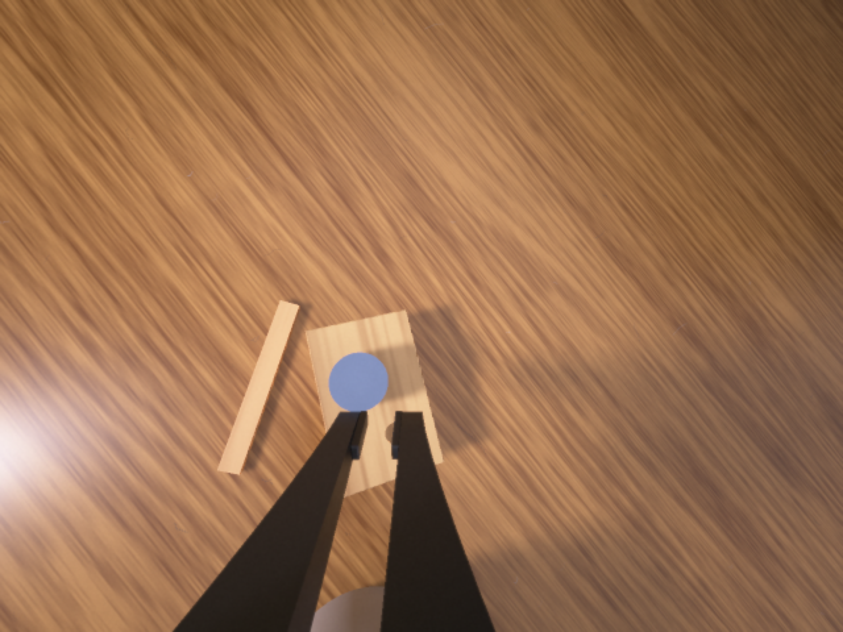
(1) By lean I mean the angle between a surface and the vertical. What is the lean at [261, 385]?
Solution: 89 degrees
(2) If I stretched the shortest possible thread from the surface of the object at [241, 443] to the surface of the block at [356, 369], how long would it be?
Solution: 1.0 cm
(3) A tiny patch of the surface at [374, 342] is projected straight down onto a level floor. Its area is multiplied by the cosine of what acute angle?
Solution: 0 degrees
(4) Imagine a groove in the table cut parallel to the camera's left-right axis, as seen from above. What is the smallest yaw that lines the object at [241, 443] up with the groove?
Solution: 76 degrees
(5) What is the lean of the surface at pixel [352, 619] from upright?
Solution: 7 degrees
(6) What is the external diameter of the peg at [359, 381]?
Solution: 2.4 cm
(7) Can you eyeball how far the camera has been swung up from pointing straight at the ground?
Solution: 16 degrees
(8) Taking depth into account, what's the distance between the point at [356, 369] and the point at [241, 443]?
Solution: 6.7 cm
